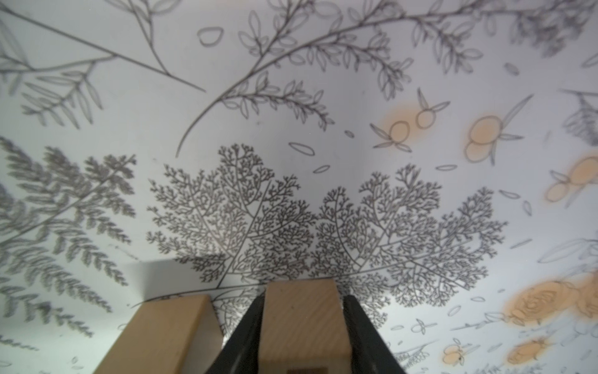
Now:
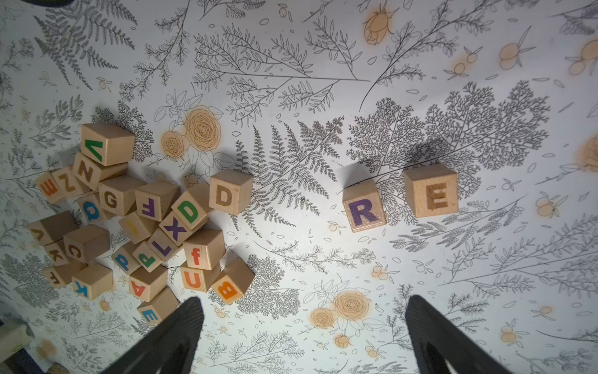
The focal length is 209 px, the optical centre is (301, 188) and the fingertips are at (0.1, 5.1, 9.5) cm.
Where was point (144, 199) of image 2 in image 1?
out of view
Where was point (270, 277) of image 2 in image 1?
out of view
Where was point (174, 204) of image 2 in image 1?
out of view
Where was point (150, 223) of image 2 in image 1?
out of view
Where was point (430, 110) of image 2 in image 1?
[331, 196]
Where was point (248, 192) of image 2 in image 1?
out of view
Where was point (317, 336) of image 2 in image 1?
out of view
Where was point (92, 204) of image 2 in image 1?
out of view
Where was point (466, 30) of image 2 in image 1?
[432, 52]
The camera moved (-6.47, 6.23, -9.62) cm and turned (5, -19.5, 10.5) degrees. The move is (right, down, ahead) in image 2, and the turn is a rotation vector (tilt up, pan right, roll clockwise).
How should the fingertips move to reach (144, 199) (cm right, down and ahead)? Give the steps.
In image 1: out of view, so can't triangulate
Estimated depth: about 21.3 cm
Right of the camera = (x - centre x) * depth / focal length = (144 - 301) * 21.3 / 209 = -16.0 cm
Down from the camera = (y - centre y) * depth / focal length = (199 - 188) * 21.3 / 209 = 1.1 cm
From the fingertips = (right, down, depth) - fingertips = (-16.0, 1.1, 21.3) - (0.1, 5.1, 9.5) = (-16.1, -4.0, 11.8) cm
Would closing now pinch that exact spot? no
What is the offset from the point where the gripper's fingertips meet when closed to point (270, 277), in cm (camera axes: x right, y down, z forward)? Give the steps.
In image 1: out of view, so can't triangulate
Estimated depth: about 24.8 cm
Right of the camera: about -3.7 cm
Down from the camera: about 9.8 cm
From the fingertips = (right, down, depth) - fingertips = (-3.7, 9.8, 24.8) - (0.1, 5.1, 9.5) = (-3.8, 4.7, 15.3) cm
Would closing now pinch that exact spot? no
